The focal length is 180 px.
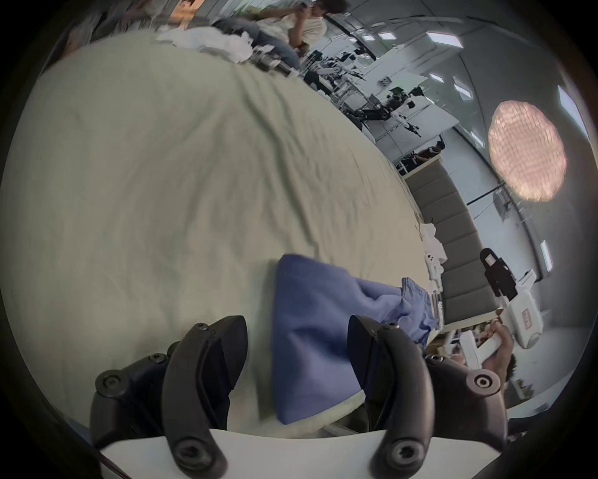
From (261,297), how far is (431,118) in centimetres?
371.5

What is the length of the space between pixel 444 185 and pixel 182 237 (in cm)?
144.3

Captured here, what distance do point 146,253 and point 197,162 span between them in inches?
3.90

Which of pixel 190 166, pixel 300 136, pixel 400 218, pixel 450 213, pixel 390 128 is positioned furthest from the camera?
pixel 390 128

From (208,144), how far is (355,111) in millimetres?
2936

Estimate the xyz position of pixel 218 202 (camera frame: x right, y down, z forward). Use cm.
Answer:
(-7.2, -3.4, 14.6)

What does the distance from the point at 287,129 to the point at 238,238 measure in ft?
0.80

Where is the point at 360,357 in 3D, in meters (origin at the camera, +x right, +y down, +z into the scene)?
(0.037, 0.071, 0.087)

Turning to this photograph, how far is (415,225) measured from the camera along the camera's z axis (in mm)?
775

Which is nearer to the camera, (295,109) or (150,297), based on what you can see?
(150,297)

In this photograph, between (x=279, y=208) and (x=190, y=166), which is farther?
(x=279, y=208)

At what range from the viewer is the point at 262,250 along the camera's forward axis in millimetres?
158

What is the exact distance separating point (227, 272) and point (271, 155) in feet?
0.55

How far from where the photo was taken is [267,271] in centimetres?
15.4

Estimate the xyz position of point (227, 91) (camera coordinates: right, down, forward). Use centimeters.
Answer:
(-12.6, -26.0, 22.1)

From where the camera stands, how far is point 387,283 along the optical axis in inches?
12.19

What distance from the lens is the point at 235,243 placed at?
143 millimetres

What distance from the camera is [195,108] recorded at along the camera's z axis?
0.16 meters

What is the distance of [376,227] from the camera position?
37.0 centimetres

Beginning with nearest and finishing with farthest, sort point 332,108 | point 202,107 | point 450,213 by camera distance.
point 202,107, point 332,108, point 450,213

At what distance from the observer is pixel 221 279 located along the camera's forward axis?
4.88 inches

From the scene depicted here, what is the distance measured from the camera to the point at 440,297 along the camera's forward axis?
755mm

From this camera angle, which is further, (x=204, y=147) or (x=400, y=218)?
(x=400, y=218)
